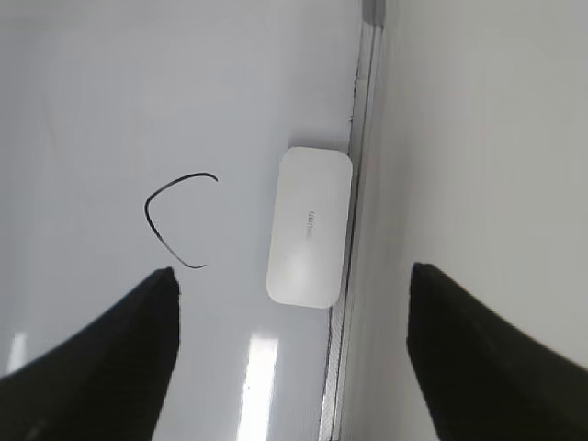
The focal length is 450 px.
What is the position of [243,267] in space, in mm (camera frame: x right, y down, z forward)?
(-47, 57, 402)

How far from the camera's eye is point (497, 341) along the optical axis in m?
0.08

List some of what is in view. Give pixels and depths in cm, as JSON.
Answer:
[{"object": "eraser", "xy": [310, 228], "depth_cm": 39.7}]

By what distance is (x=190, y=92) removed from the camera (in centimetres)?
42.0

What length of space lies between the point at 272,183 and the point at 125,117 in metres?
0.15

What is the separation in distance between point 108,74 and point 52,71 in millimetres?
53

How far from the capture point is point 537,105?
0.40 metres

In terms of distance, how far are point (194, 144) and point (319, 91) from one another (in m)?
0.12

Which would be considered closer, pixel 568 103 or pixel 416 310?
pixel 416 310

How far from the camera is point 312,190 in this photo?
39.6cm

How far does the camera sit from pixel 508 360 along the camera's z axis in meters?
0.08

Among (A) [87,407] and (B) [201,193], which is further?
(B) [201,193]

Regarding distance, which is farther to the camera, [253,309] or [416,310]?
[253,309]

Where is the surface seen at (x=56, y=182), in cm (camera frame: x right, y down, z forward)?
(-21.9, -1.9, 41.6)

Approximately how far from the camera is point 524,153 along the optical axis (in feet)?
1.32

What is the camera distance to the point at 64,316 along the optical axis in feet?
1.32

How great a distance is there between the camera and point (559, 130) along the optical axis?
38.6 cm

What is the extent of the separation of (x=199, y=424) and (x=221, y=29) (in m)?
0.35
